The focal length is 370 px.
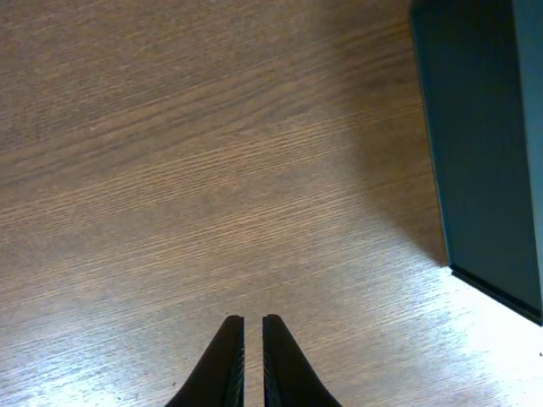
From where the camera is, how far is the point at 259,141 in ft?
0.79

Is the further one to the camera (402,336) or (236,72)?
(402,336)

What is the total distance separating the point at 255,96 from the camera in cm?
23.4

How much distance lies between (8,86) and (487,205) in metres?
0.29

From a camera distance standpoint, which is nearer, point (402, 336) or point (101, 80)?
point (101, 80)

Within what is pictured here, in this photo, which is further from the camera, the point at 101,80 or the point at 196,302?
the point at 196,302

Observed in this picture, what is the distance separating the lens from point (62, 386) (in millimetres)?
254

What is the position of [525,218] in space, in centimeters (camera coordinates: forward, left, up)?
(18.6, -12.6, -0.8)

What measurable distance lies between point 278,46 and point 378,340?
8.65 inches

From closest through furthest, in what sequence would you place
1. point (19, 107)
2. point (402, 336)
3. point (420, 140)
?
point (19, 107)
point (420, 140)
point (402, 336)

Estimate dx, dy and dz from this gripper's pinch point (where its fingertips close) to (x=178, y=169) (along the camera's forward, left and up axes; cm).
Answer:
(14.1, 5.6, 5.6)

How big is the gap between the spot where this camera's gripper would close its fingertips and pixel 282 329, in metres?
0.01

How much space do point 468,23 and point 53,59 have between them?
0.764 feet

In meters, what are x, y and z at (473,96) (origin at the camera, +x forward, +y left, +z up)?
(0.199, -0.108, 0.057)

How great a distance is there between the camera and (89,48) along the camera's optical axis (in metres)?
0.22

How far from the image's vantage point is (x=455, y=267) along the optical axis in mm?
266

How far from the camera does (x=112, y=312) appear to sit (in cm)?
24.8

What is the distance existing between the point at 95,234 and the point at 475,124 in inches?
9.38

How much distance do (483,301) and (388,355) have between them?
8.3cm

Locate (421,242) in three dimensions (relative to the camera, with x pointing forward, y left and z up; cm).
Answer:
(26.6, -10.7, -2.8)

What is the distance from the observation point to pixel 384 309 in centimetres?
27.3

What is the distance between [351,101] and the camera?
24.2 centimetres

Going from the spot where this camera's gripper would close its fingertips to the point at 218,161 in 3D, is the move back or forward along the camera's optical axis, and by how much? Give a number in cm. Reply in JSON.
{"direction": "forward", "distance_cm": 14.3}

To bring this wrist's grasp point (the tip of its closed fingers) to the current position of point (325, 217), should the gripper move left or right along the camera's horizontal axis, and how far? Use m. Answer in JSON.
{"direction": "right", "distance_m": 0.041}

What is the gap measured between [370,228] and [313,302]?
0.07 metres

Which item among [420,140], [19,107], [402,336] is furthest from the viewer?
[402,336]

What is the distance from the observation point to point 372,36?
0.24 meters
